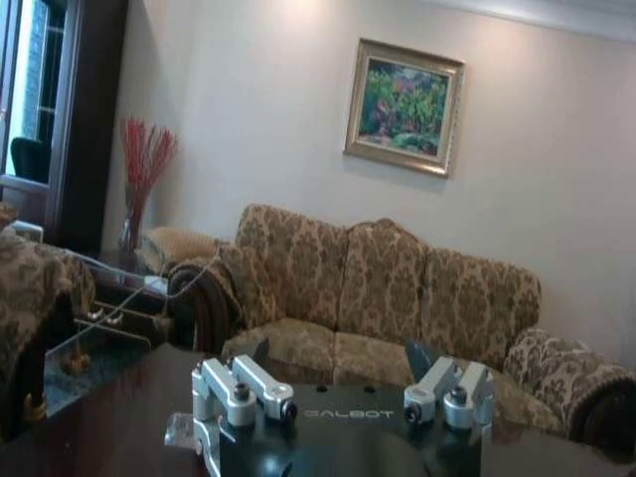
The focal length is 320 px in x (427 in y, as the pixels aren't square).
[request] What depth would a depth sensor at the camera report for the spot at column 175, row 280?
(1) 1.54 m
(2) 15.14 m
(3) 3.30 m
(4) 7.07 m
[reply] (1)
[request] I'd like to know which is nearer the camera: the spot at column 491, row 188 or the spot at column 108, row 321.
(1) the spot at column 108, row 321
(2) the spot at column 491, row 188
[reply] (1)
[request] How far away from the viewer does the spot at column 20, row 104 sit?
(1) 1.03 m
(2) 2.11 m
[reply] (2)
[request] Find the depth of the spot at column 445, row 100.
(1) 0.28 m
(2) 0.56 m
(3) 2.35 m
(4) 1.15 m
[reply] (3)
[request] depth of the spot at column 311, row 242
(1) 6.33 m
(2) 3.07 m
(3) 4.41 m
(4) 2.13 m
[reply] (4)
